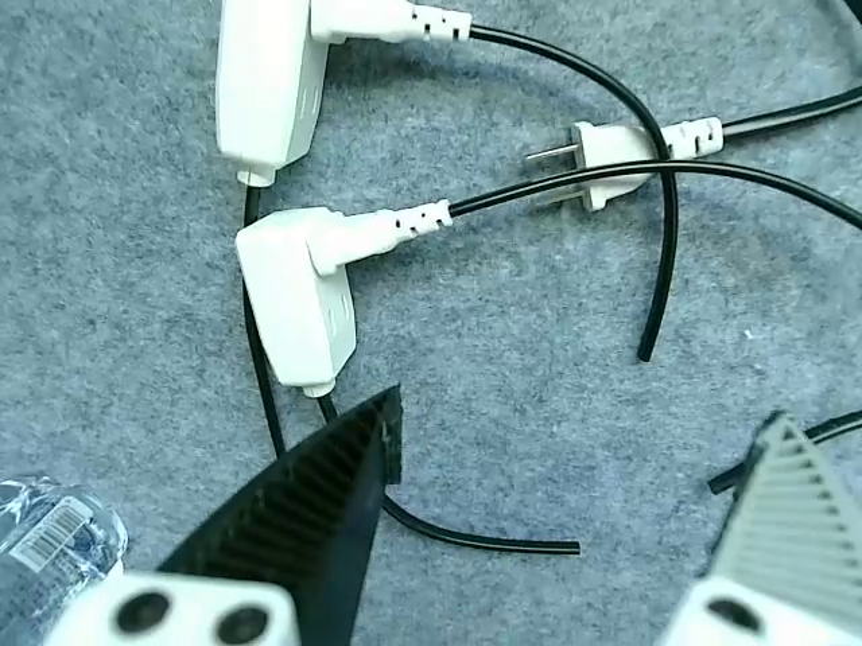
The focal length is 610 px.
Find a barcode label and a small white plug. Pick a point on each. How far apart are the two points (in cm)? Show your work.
Barcode label: at (43, 541), depth ≈ 20.9 cm
Small white plug: at (393, 20), depth ≈ 14.7 cm
Difference across the image ≈ 19.3 cm
Depth difference = 20.9 − 14.7 = 6.2 cm
Straight-line distance = √(difference across the image² + depth difference²) = √(19.3² + 6.2²) = 20.3 cm
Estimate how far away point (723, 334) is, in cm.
19.3
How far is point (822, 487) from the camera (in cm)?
9.5
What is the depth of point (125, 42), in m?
0.175
